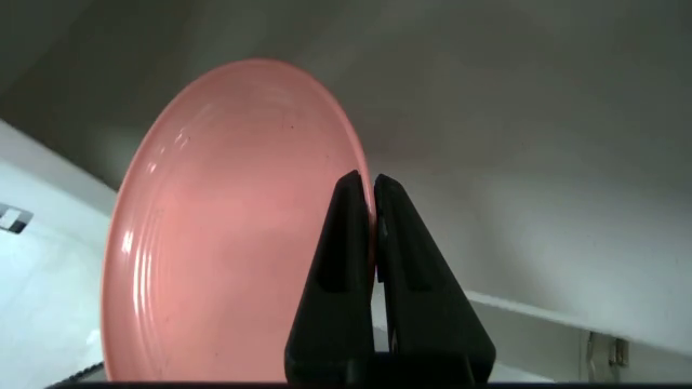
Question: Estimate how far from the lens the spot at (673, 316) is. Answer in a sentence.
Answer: From the lens, the spot at (673, 316) is about 15.6 centimetres away.

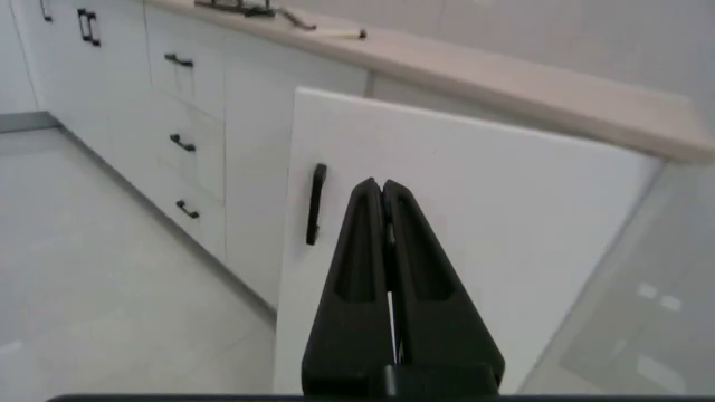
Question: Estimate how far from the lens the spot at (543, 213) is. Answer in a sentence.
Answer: From the lens, the spot at (543, 213) is about 42.8 centimetres away.

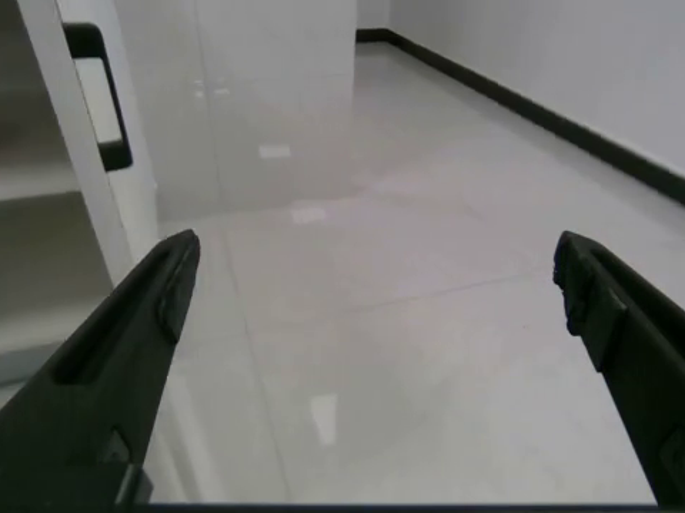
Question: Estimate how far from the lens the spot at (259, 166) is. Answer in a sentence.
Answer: From the lens, the spot at (259, 166) is about 137.5 centimetres away.

